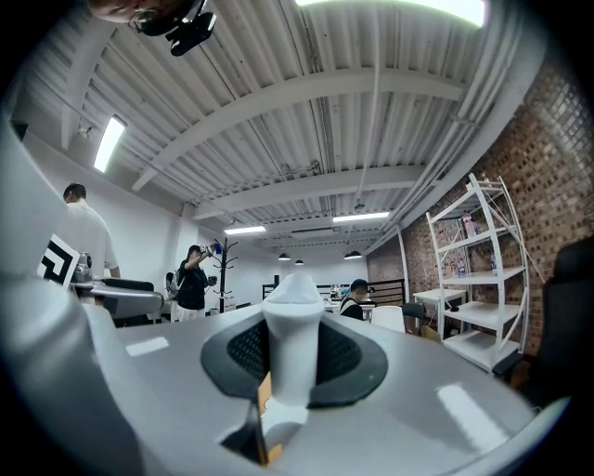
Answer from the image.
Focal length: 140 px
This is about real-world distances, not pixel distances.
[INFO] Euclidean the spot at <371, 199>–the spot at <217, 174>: 3.3 m
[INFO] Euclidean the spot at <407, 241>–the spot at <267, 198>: 3.6 m
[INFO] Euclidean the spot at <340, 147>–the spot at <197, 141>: 1.9 m
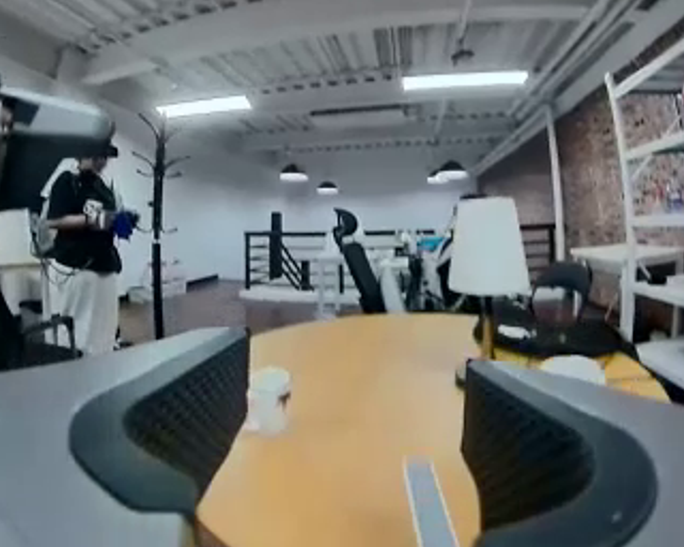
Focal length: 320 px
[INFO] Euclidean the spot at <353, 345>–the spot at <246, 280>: 4.1 m
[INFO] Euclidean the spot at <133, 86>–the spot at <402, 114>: 3.7 m
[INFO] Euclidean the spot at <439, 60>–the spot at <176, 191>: 4.3 m
